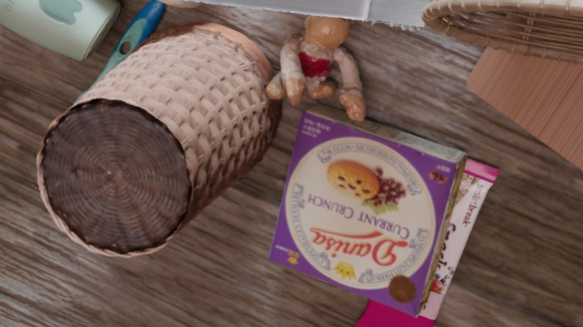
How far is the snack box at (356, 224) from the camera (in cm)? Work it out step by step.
Endpoints: (388, 127), (343, 288)
Actual span ≈ 14.6 cm
Apparent span = √((388 - 343)² + (288 - 127)²) = 167 px
Focal length ≈ 920 px
Distance = focal length · actual span / apparent span = 920 · 14.6 / 167 = 80.4 cm
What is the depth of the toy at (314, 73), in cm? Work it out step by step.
Endpoints: (349, 20), (349, 118)
Actual span ≈ 8.4 cm
Apparent span = 118 - 20 = 98 px
Distance = focal length · actual span / apparent span = 920 · 8.4 / 98 = 78.9 cm
